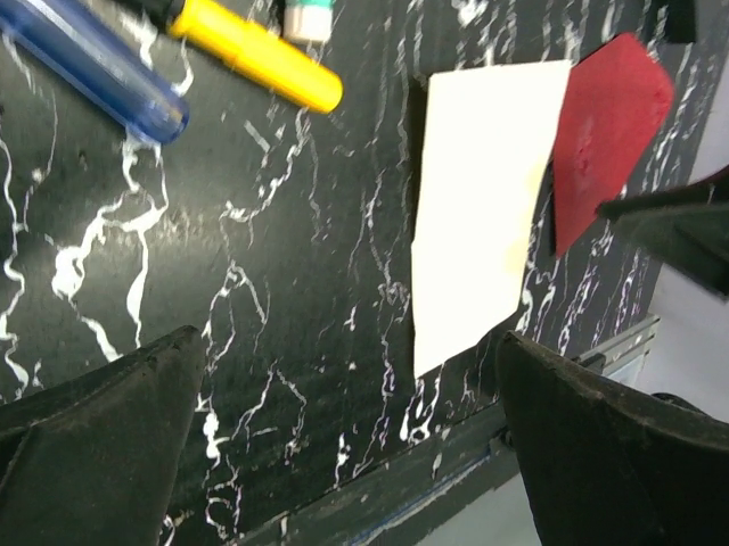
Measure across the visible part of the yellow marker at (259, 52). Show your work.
Real span ≈ 1.9 cm
Endpoints: (247, 77), (270, 34)
Span in the image = √((270 − 247)² + (77 − 34)²) = 49 px
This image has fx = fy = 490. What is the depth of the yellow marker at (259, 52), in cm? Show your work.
Distance from the camera = focal length × real span ÷ span in the image = 490 × 1.9 ÷ 49 = 19.0 cm
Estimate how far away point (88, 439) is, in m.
0.088
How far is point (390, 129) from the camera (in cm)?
27.6
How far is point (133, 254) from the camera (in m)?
0.204
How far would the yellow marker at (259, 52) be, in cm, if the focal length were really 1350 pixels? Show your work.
Distance from the camera = focal length × real span ÷ span in the image = 1350 × 1.9 ÷ 49 = 52.3 cm
